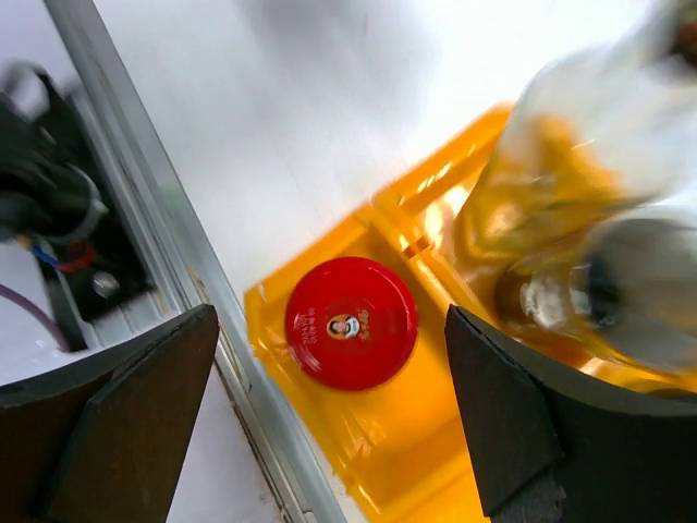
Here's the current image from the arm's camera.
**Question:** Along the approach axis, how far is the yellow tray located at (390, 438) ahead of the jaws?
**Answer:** about 0.021 m

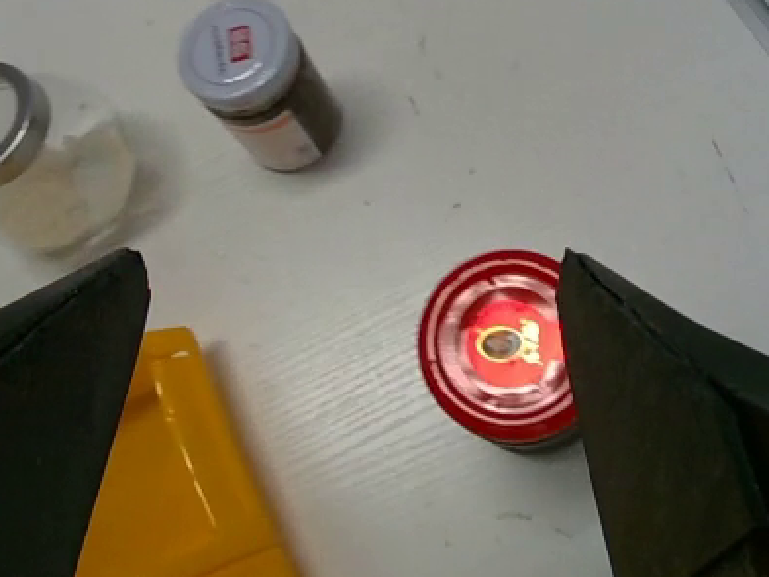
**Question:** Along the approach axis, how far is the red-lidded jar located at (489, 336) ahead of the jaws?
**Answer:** about 0.047 m

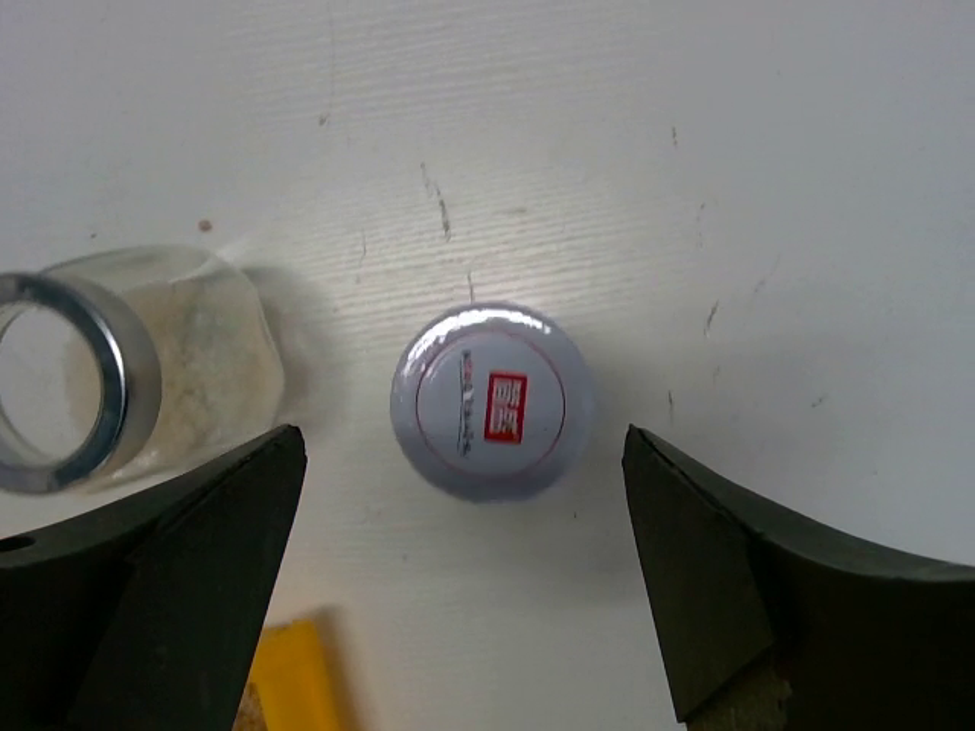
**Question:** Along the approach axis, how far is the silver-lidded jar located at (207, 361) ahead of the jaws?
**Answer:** about 0.094 m

